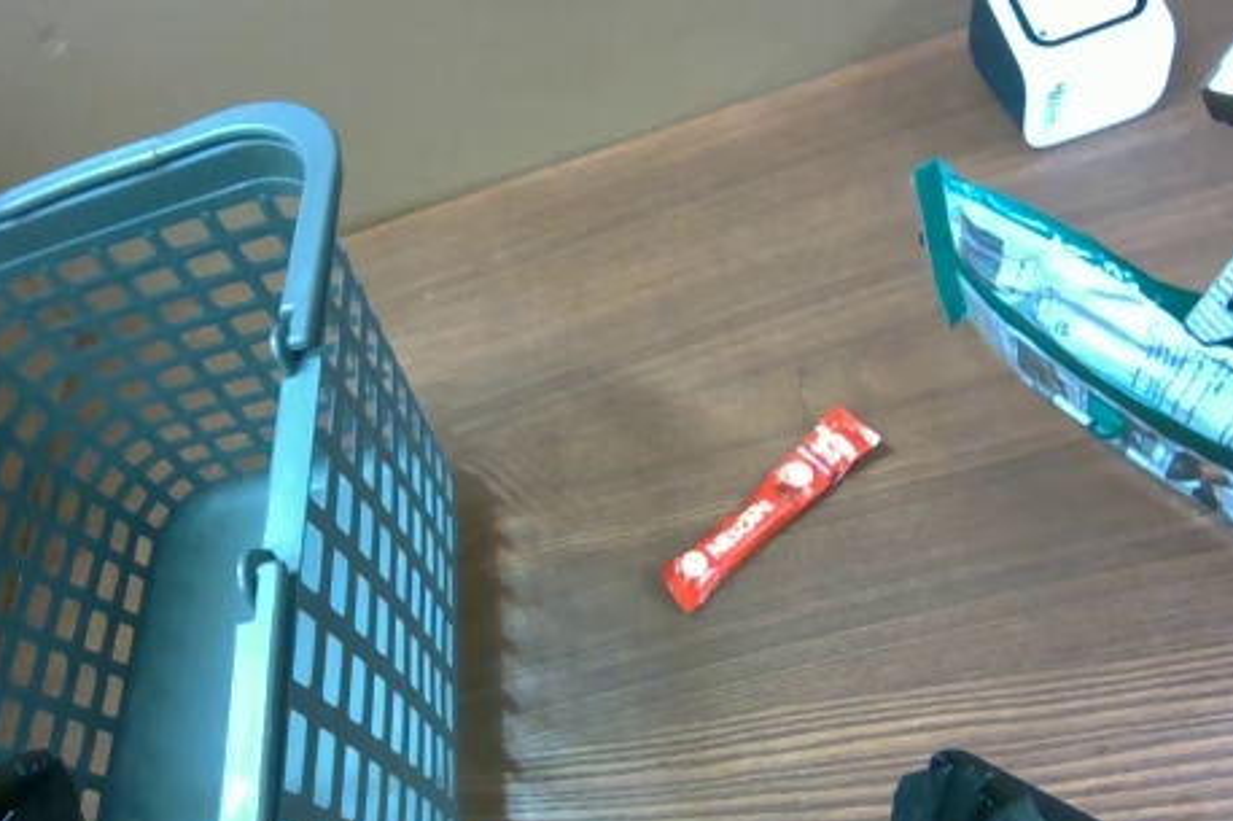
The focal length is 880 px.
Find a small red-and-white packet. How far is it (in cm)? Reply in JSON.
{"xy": [838, 442], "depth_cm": 52.2}
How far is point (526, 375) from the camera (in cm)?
64.8
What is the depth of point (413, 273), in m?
0.749
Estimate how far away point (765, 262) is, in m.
0.625
